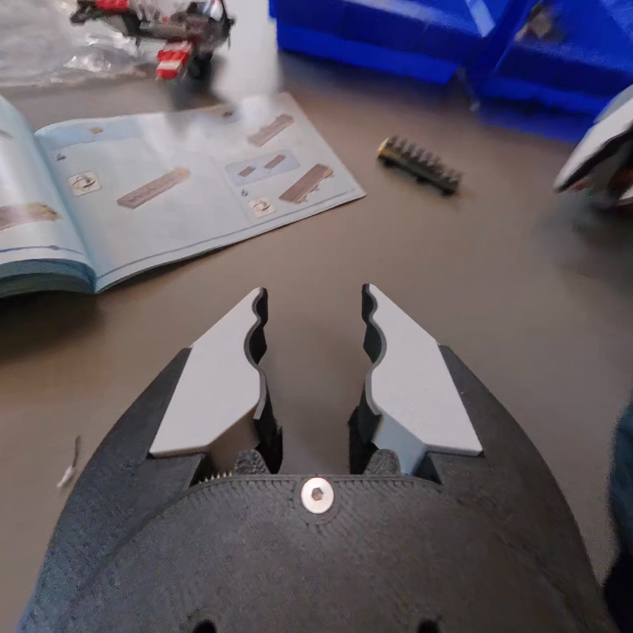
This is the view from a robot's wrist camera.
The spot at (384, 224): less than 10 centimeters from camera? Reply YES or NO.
NO
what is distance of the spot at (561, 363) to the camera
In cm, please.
19.3 centimeters
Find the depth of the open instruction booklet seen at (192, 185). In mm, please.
187 millimeters
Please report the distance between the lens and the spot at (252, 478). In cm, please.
5.3 centimeters
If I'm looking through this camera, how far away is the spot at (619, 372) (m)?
0.199 meters
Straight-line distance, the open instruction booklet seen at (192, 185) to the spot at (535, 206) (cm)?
30.1 centimeters
